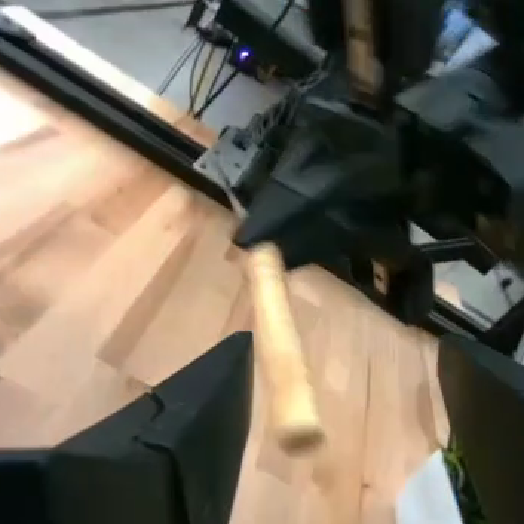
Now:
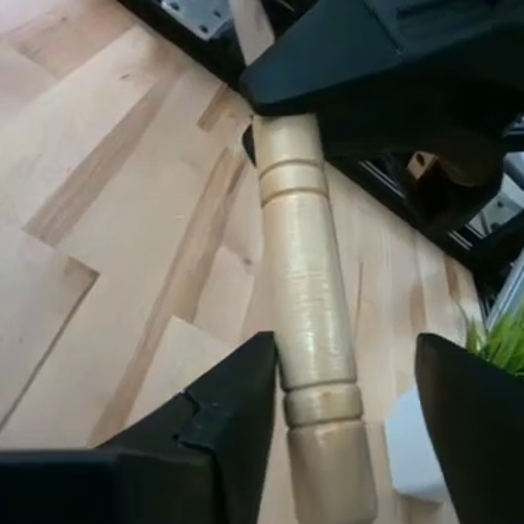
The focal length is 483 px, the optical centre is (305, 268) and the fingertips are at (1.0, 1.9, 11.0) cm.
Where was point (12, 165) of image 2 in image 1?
[88, 307]
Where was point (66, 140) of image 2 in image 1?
[124, 283]
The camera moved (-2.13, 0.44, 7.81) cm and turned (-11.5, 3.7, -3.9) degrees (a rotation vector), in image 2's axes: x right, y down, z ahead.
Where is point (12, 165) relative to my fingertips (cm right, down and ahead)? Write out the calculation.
Match in image 1: (88, 307)
Lens distortion: small
Corrected for the turn = (88, 307) rotated by (11.5, -3.7, 3.9) degrees = (49, 193)
Disparity in x = 49 - 12 = 37 px
Pixels from centre = 49 - 305 = -256 px
Depth = (focal length * move right - pixels from centre * move ahead) / disparity = (483 * (-2.13) - (-256) * 7.81) / 37 = (-1028.79 - (-1999.36)) / 37 = 970.57 / 37 = 26.2 cm
Right of the camera: about -16.1 cm
Down from the camera: about -5.7 cm
Offset = (right, down, depth) - fingertips = (-16.1, -5.7, 26.2) - (1.0, 1.9, 11.0) = (-17.1, -7.6, 15.2) cm
Between the fingers? no
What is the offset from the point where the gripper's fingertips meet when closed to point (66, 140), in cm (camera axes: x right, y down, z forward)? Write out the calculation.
Match in image 1: (124, 283)
Lens distortion: small, but the point shifts too little to triangulate reliably
Depth: about 29.9 cm
Right of the camera: about -15.0 cm
Down from the camera: about -8.0 cm
Offset = (right, down, depth) - fingertips = (-15.0, -8.0, 29.9) - (1.0, 1.9, 11.0) = (-16.0, -9.9, 18.9) cm
Between the fingers? no
